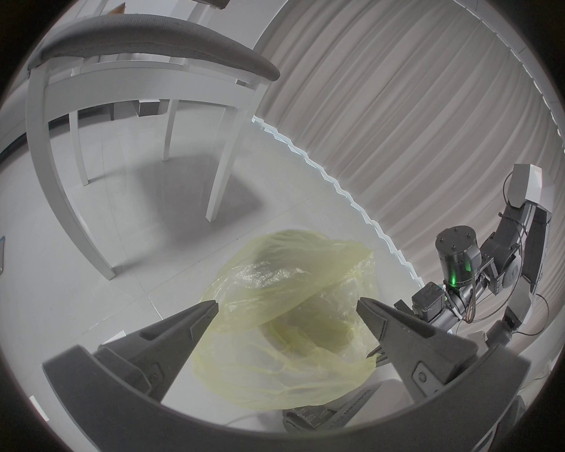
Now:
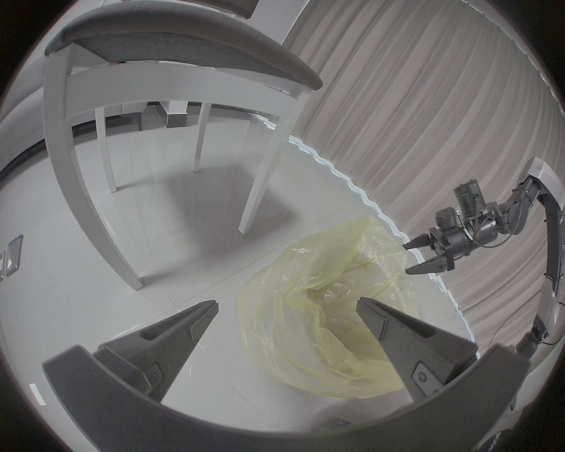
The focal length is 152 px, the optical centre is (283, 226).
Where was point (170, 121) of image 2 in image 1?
[142, 109]
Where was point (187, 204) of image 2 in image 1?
[157, 194]
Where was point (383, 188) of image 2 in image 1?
[356, 177]
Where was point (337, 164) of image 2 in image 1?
[311, 153]
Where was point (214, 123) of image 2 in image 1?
[187, 110]
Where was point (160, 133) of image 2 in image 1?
[132, 122]
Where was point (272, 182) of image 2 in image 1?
[240, 171]
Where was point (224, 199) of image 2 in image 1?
[193, 188]
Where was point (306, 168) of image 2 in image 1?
[279, 157]
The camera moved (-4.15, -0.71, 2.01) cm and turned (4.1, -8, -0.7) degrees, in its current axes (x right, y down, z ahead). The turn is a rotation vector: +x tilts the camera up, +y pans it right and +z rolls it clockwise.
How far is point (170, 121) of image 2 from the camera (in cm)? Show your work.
Same point in image 1: (142, 109)
Lens distortion: too large to triangulate
Depth by eye ≈ 69.9 cm
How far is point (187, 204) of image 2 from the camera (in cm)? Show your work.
Same point in image 1: (157, 194)
Lens distortion: too large to triangulate
Depth by eye ≈ 45.6 cm
